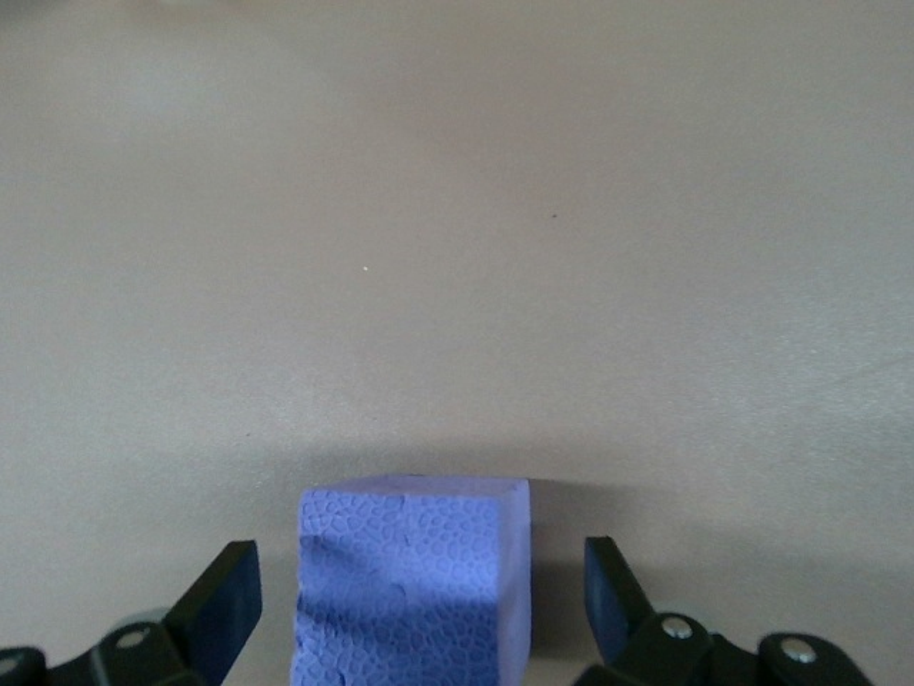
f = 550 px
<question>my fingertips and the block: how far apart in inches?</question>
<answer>0.6 inches.</answer>
